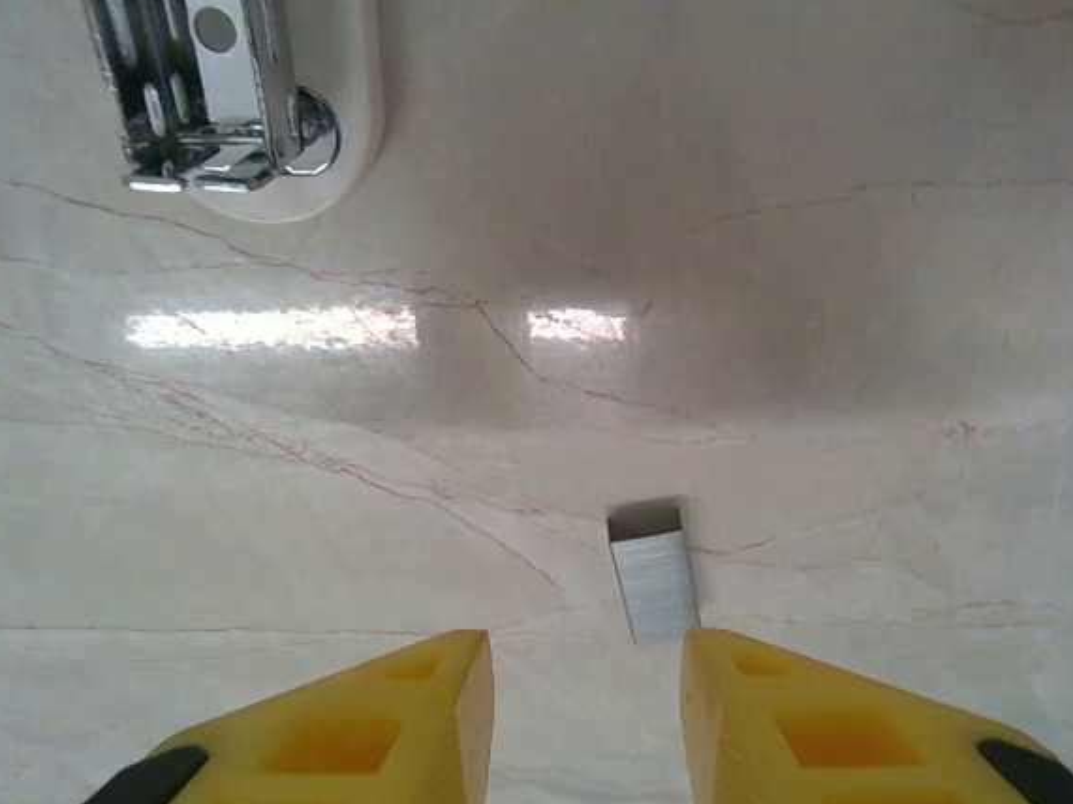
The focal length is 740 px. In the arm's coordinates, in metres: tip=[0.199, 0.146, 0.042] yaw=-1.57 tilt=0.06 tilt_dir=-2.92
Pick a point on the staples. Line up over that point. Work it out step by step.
Staples: at (651, 579)
Spot straight below the gripper: (578, 497)
Gap right in the picture ≈ 0.013 m
Gap up in the picture ≈ -0.017 m
Picture right, in the arm's axes = (cos(yaw), sin(yaw)) = (cos(-1.57), sin(-1.57)) = (0.001, -1.000)
Picture up, in the arm's axes = (-sin(yaw), cos(yaw)) = (1.000, 0.001)
Move = gap right * picture right + gap up * picture up = 0.013 * (0.001, -1.000) + (-0.017) * (1.000, 0.001) = (-0.017, -0.013) m
Target = tip + move = (0.199, 0.146) + (-0.017, -0.013) = (0.182, 0.133) m
Distance to move = sqrt((-0.017)^2 + (-0.013)^2) = 0.021 m
Already lined up (within 0.02 m)? 0.021 >= 0.02, so no
